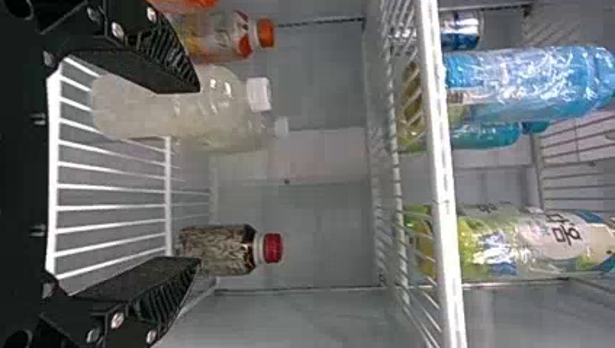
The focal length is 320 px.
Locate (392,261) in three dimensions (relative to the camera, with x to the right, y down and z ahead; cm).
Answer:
(12.0, 13.4, 47.1)

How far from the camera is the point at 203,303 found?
47.7 cm

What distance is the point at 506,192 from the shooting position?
0.55 metres

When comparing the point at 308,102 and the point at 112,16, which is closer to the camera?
the point at 112,16

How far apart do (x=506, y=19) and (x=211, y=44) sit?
0.51m

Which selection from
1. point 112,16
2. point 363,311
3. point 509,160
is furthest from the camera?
point 509,160

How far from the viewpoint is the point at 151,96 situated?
0.27 m

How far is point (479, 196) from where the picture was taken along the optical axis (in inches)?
21.71

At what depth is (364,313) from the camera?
40.4 cm

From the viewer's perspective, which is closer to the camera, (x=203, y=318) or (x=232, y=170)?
(x=203, y=318)

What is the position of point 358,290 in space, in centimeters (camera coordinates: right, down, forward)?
(7.4, 18.8, 49.9)

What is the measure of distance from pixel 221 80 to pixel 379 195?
0.34 meters

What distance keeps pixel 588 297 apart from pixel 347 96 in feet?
1.51

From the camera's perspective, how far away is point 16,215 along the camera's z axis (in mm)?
73

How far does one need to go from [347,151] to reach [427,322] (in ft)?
1.00

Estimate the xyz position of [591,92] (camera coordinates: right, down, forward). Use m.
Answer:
(0.231, -0.067, 0.259)

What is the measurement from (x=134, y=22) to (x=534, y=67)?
29.0 centimetres

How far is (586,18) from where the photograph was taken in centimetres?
42.7

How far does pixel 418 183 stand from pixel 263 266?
1.012ft

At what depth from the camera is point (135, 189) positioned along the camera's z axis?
0.37 meters

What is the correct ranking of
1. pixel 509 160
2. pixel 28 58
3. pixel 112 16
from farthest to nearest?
pixel 509 160
pixel 112 16
pixel 28 58

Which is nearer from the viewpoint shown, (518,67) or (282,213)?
(518,67)

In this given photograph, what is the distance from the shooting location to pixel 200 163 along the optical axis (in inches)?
20.96
